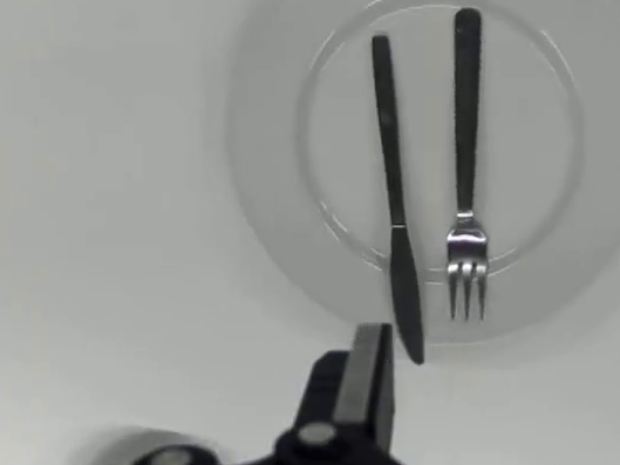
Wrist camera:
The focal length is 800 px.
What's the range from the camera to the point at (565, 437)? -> 52.0 centimetres
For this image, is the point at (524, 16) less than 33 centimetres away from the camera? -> No
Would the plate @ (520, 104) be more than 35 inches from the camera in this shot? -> No
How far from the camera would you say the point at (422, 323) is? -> 49.8 centimetres
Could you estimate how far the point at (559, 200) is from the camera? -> 47.9 centimetres
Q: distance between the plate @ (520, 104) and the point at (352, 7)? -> 11.5 centimetres
